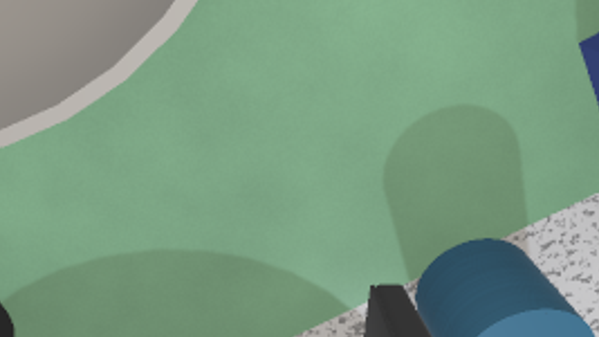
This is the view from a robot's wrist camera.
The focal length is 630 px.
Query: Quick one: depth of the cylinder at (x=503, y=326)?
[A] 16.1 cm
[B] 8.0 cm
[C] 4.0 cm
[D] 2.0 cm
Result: [A] 16.1 cm
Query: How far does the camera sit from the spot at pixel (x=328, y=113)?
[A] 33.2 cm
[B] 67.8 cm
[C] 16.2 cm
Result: [C] 16.2 cm
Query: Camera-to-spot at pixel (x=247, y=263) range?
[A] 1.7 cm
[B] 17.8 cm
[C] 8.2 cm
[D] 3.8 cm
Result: [B] 17.8 cm
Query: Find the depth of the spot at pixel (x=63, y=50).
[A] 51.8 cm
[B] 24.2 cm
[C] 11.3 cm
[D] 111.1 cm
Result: [C] 11.3 cm
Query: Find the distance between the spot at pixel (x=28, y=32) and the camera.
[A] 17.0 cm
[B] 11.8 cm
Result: [B] 11.8 cm
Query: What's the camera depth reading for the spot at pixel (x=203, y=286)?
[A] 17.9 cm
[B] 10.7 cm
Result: [A] 17.9 cm
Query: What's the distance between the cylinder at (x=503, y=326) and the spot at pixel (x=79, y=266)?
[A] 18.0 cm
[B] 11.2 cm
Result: [B] 11.2 cm
